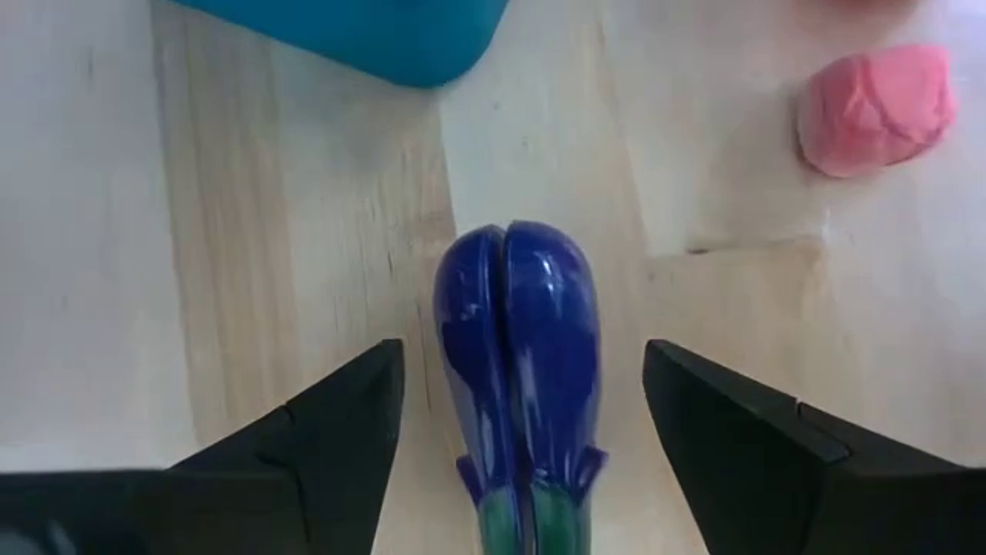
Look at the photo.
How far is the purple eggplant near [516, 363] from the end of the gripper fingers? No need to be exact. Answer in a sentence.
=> The purple eggplant near [516, 363] lies roughly 0.02 meters from the fingertips.
